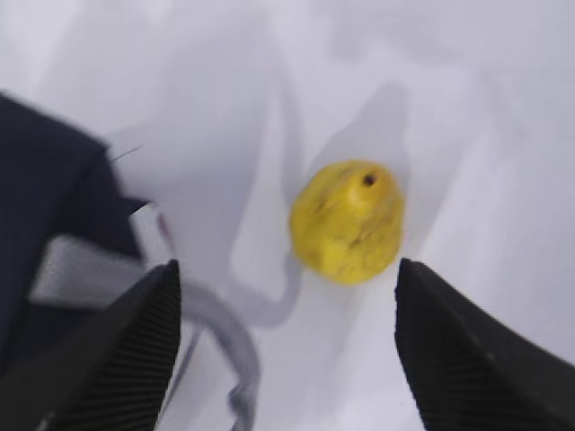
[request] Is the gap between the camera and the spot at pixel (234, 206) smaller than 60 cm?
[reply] Yes.
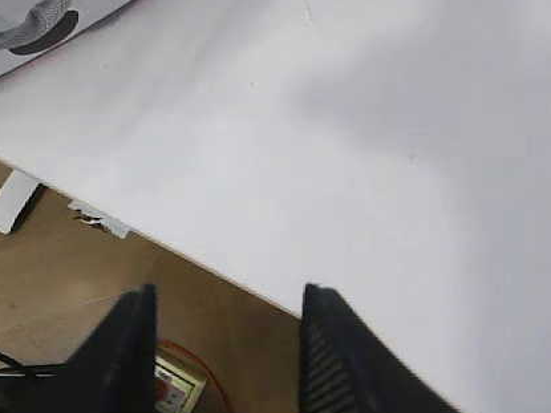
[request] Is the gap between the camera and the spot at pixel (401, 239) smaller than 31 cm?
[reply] No.
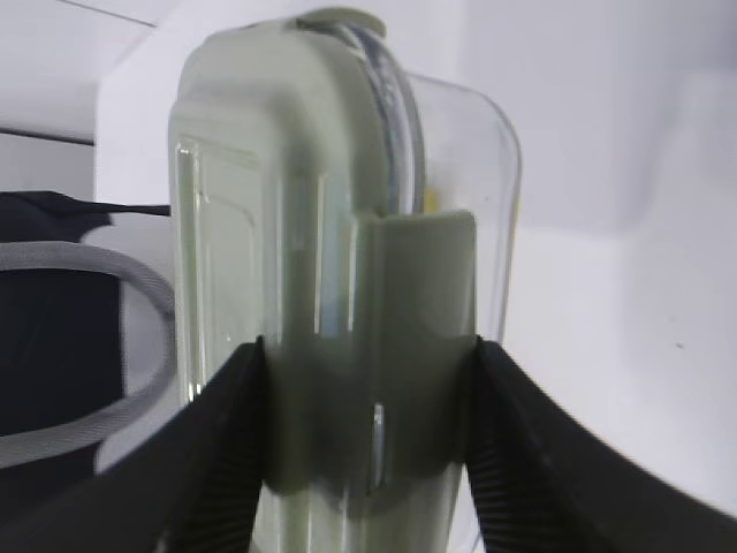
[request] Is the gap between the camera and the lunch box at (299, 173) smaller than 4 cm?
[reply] No.
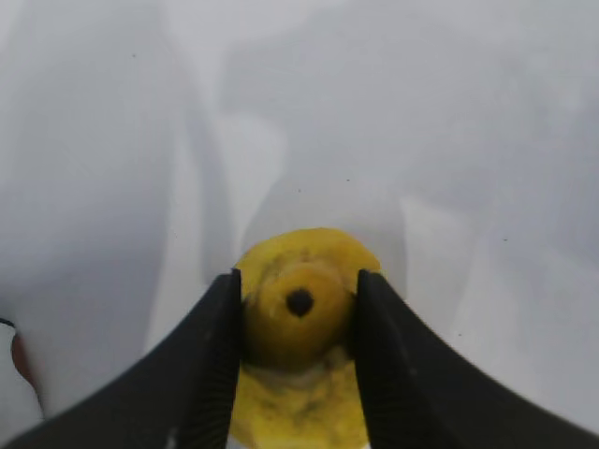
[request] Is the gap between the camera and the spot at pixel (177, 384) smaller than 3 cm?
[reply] No.
